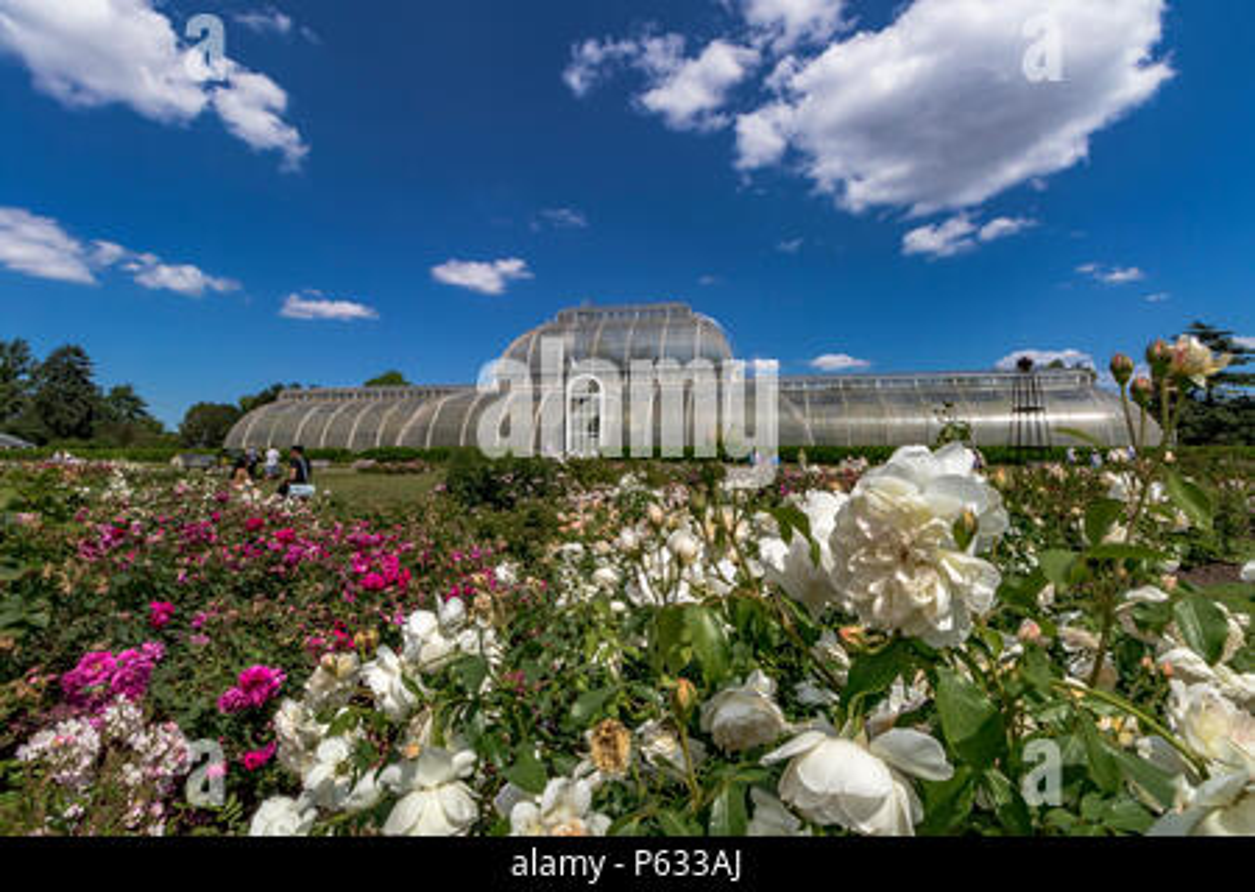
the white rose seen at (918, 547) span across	91 millimetres.
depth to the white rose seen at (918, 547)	372 millimetres.
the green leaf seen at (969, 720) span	57 millimetres.
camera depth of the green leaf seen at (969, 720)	371 millimetres.
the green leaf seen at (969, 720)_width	30 millimetres.
